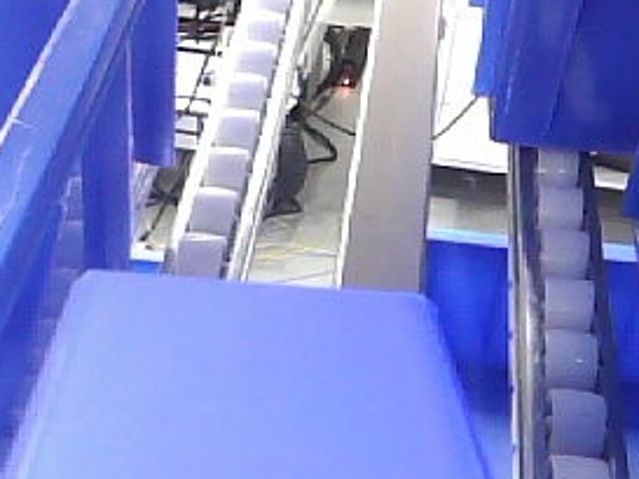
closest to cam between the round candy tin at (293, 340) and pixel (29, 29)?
There isn't a round candy tin in this view.
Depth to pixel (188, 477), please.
9.4 centimeters.
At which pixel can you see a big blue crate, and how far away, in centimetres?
(50, 132), 32.3 centimeters
